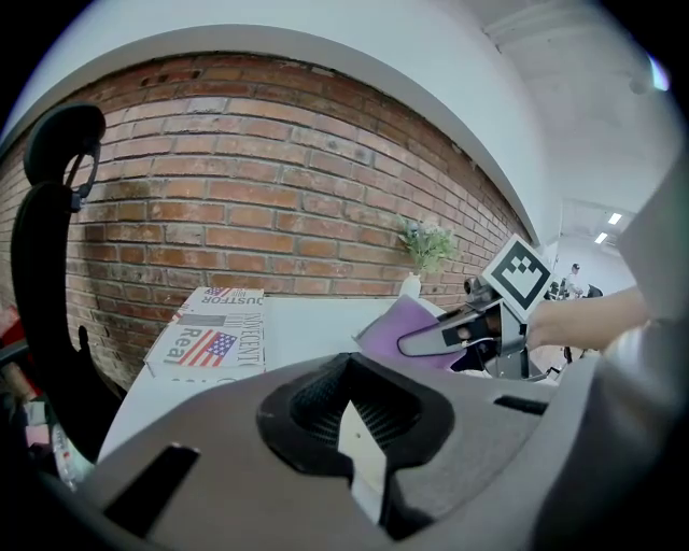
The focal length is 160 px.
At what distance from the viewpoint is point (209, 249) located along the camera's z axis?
344 mm

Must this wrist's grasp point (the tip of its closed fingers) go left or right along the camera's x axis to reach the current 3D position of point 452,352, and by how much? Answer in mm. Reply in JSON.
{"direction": "right", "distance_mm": 120}

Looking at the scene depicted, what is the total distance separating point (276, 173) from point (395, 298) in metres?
0.585

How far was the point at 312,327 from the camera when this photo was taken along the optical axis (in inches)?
13.78

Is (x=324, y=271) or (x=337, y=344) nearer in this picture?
(x=337, y=344)

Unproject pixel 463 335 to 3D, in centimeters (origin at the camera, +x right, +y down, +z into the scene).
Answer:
(12.9, 6.8, 15.1)

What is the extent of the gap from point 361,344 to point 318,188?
1.286ft

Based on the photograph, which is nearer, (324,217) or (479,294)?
(479,294)

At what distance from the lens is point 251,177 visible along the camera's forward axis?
335mm

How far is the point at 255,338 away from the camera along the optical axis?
227 millimetres

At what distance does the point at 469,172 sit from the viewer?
0.606 metres

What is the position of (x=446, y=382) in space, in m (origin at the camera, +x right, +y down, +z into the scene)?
(0.050, 0.054, 0.065)

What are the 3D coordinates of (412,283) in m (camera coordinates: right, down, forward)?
(0.208, 0.030, 0.487)

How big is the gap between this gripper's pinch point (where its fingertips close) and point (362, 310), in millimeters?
371

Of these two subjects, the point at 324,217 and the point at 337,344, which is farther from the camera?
the point at 324,217

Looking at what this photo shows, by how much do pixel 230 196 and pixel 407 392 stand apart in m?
0.480

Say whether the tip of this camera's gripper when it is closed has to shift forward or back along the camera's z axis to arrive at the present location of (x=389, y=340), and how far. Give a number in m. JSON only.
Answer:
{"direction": "forward", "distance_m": 0.100}

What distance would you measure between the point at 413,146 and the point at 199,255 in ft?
2.466

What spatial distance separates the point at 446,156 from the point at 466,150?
0.107m

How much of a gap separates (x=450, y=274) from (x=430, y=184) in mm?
453

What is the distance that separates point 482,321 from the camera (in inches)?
5.58

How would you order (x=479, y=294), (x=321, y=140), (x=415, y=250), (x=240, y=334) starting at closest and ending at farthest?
(x=479, y=294)
(x=240, y=334)
(x=321, y=140)
(x=415, y=250)

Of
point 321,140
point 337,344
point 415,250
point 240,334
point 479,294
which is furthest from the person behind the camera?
point 415,250

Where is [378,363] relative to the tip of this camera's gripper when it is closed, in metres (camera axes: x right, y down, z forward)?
(0.012, 0.002, -0.017)

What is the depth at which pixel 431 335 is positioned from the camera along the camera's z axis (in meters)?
0.169

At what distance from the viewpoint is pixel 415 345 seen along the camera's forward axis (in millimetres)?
184

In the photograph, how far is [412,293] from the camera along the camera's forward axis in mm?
490
